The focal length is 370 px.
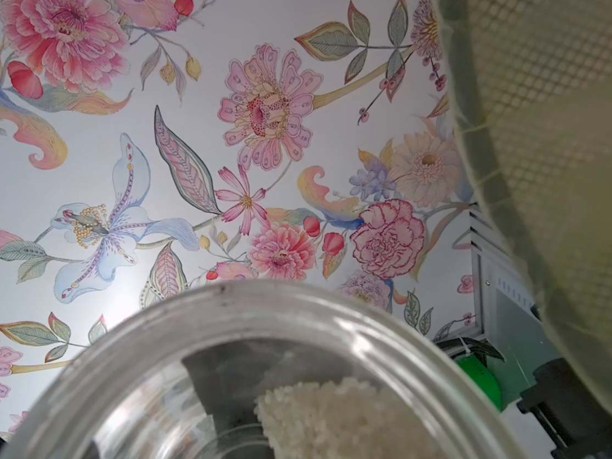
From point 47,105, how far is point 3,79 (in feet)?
0.163

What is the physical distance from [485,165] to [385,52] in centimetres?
44.6

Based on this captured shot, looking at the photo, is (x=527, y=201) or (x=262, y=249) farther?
(x=262, y=249)

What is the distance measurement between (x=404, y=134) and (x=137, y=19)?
39.6 centimetres

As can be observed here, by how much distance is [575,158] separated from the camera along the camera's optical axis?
130 mm

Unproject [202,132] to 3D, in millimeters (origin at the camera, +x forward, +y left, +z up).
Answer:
(501, 144, 124)

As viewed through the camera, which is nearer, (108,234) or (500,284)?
(108,234)

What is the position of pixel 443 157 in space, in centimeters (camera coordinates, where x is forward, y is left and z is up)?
(63.2, -21.5, 10.6)

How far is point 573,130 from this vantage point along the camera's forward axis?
0.129 m

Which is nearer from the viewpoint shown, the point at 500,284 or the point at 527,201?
the point at 527,201

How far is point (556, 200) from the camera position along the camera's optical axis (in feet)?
0.434

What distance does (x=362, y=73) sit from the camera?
53.6 centimetres

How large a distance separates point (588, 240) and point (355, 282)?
57.1 centimetres

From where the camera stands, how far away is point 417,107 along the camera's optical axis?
582 millimetres

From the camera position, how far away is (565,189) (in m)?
0.131

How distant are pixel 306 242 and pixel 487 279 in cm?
34.0

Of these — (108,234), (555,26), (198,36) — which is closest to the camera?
(555,26)

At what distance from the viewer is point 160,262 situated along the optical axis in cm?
55.9

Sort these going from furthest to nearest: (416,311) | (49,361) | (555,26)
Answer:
(416,311) → (49,361) → (555,26)

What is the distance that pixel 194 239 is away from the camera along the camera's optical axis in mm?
562

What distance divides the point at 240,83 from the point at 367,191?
256 millimetres

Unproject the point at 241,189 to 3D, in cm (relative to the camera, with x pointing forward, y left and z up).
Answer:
(55.2, 10.0, 5.6)

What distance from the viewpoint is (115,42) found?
16.76 inches
